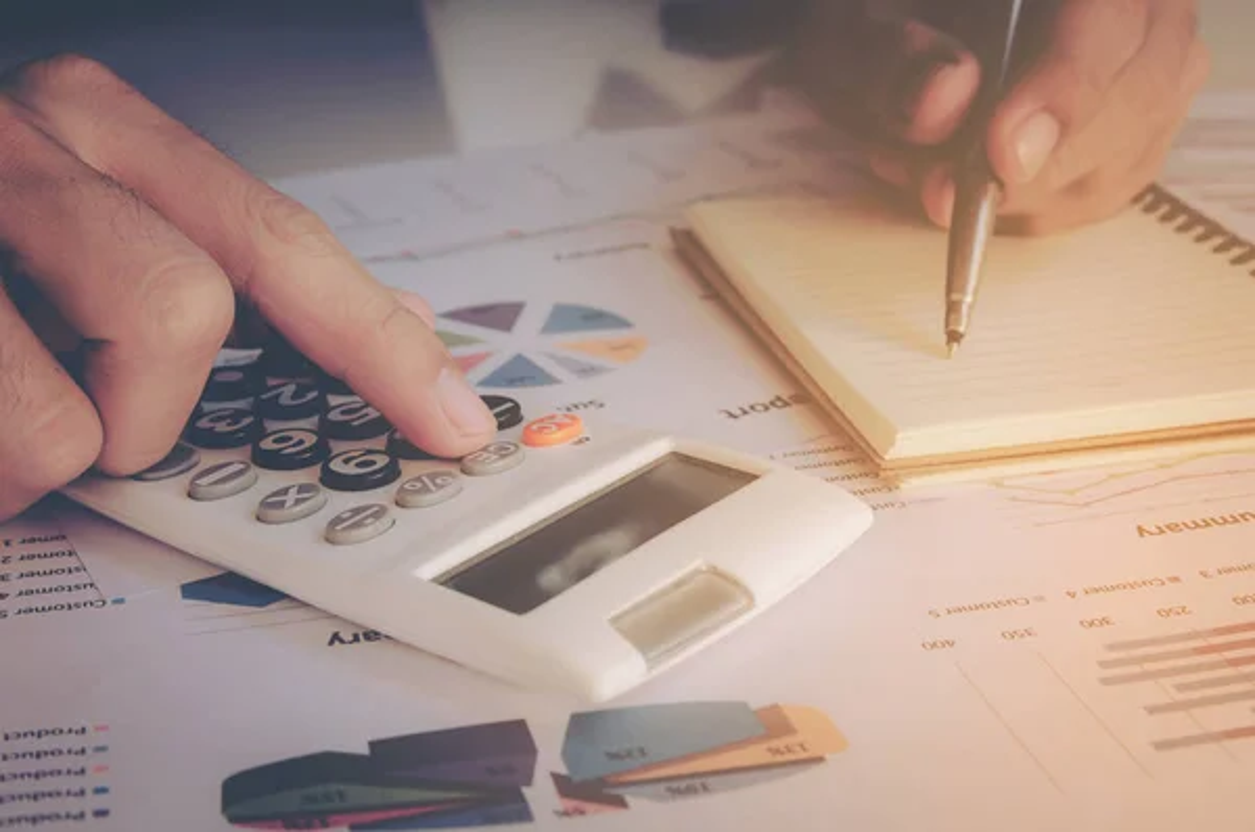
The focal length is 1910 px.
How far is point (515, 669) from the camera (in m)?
0.312
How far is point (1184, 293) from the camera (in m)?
0.432
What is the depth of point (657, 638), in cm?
31.5
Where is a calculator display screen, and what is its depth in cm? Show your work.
Location: (595, 534)
Endpoints: (452, 588), (754, 475)
Apparent span = √((754 − 452)² + (588 − 475)²) = 322 px
Real span ≈ 5.8 cm
Distance from the camera = focal length × real span ÷ apparent span = 1910 × 5.8 ÷ 322 = 34.4 cm
